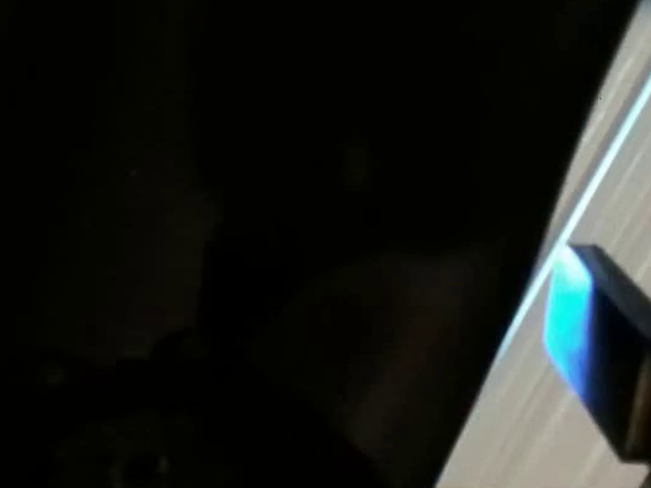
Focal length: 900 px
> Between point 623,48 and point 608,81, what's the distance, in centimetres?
approximately 0.9 centimetres
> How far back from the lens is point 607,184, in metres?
approximately 0.249 metres
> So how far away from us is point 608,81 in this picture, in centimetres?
approximately 24.3 centimetres
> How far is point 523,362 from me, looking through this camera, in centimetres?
approximately 25.6 centimetres
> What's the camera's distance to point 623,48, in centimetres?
approximately 24.0 centimetres
